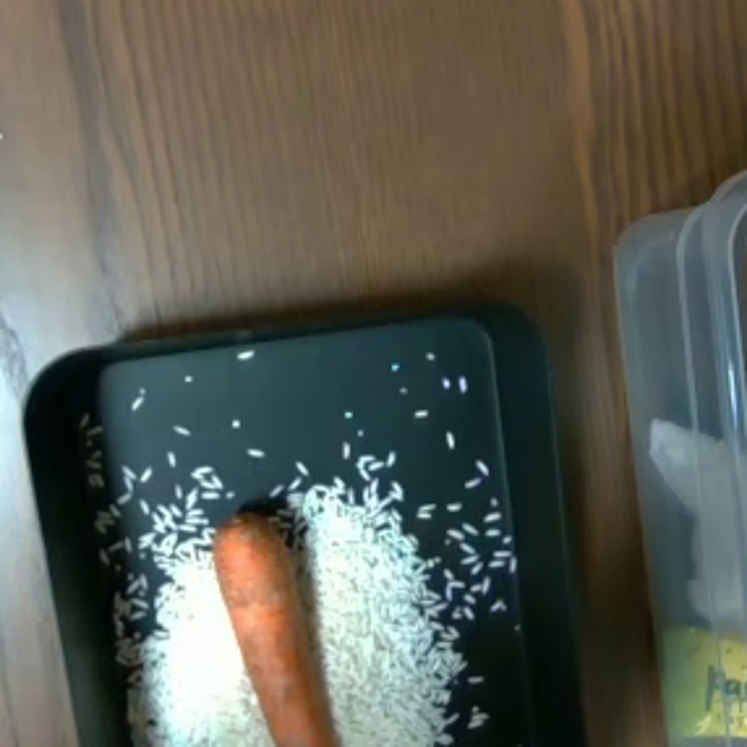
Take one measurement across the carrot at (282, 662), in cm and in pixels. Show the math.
True size ≈ 2.4 cm
Endpoints: (249, 672), (310, 655)
Size in the image = √((310 − 249)² + (672 − 655)²) = 63 px
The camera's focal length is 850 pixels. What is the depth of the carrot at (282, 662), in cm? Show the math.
Depth = focal length × true size ÷ size in the image = 850 × 2.4 ÷ 63 = 32.4 cm
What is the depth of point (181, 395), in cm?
33.3
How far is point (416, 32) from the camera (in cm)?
33.4
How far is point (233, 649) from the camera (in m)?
0.34
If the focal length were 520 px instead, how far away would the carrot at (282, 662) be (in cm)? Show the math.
Depth = focal length × true size ÷ size in the image = 520 × 2.4 ÷ 63 = 19.8 cm
